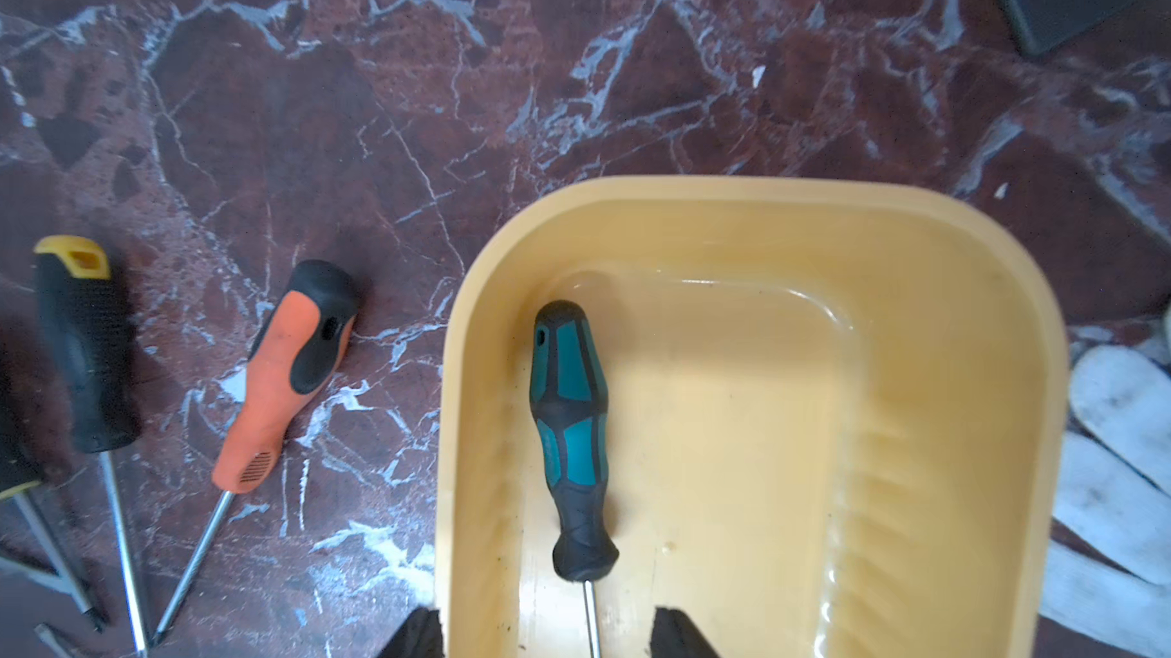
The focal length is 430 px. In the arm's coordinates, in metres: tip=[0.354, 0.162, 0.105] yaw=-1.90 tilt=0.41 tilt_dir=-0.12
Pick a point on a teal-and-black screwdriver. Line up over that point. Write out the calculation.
Teal-and-black screwdriver: pixel (570, 431)
Spot straight below the gripper: (564, 510)
Error right in the picture: about 0.002 m
Error up in the picture: about 0.029 m
Picture right, in the arm's axes = (cos(yaw), sin(yaw)) = (cos(-1.90), sin(-1.90)) = (-0.323, -0.946)
Picture up, in the arm's axes = (-sin(yaw), cos(yaw)) = (0.946, -0.323)
Move = error right * picture right + error up * picture up = 0.002 * (-0.323, -0.946) + 0.029 * (0.946, -0.323) = (0.027, -0.011) m
Target = tip + move = (0.354, 0.162) + (0.027, -0.011) = (0.381, 0.151) m
Length of the move = sqrt(0.027^2 + (-0.011)^2) = 0.029 m
Lined up before moving (within 0.02 m)? 0.029 >= 0.02, so no
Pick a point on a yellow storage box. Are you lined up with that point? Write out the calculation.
Yellow storage box: pixel (943, 457)
Spot straight below the gripper: (564, 510)
Error right in the picture: about 0.123 m
Error up in the picture: about 0.025 m
Picture right, in the arm's axes = (cos(yaw), sin(yaw)) = (cos(-1.90), sin(-1.90)) = (-0.323, -0.946)
Picture up, in the arm's axes = (-sin(yaw), cos(yaw)) = (0.946, -0.323)
Move = error right * picture right + error up * picture up = 0.123 * (-0.323, -0.946) + 0.025 * (0.946, -0.323) = (-0.016, -0.124) m
Target = tip + move = (0.354, 0.162) + (-0.016, -0.124) = (0.338, 0.038) m
Length of the move = sqrt((-0.016)^2 + (-0.124)^2) = 0.125 m
Lined up (within 0.02 m)? 0.125 >= 0.02, so no
